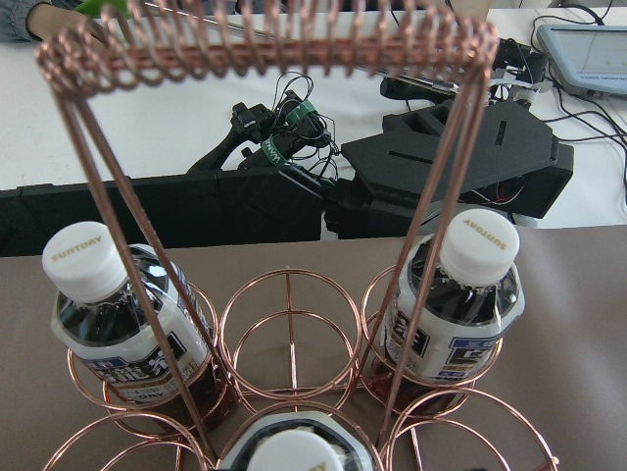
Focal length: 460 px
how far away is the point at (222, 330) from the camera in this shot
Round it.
27 cm
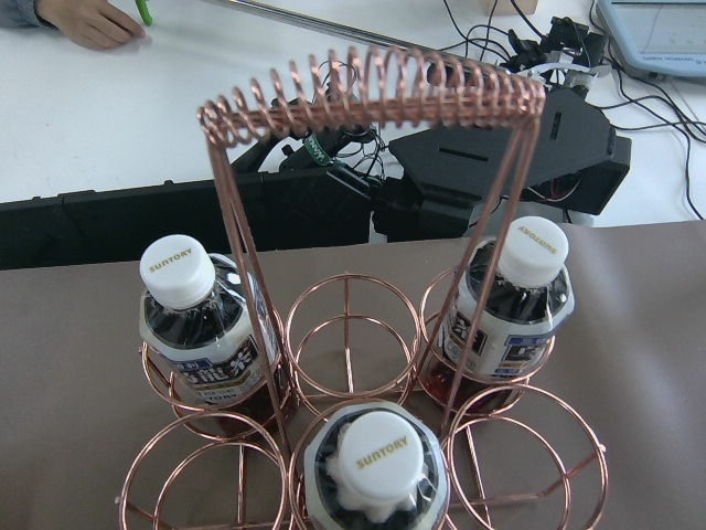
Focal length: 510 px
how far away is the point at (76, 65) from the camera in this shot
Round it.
82 cm
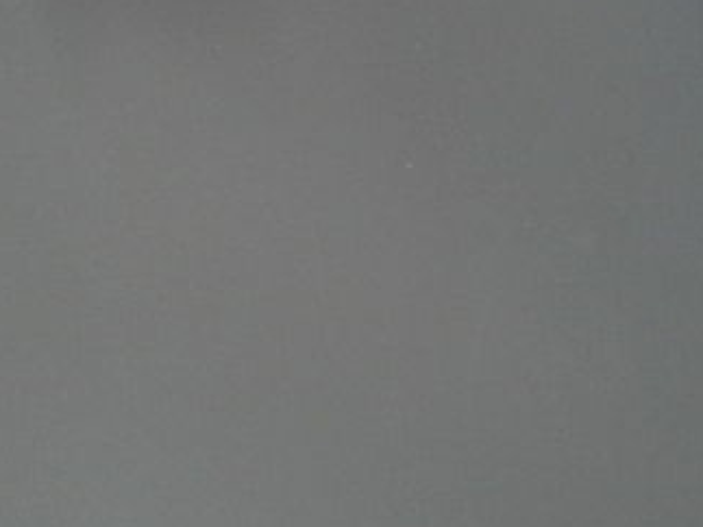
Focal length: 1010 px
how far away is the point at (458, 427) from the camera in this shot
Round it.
38 cm
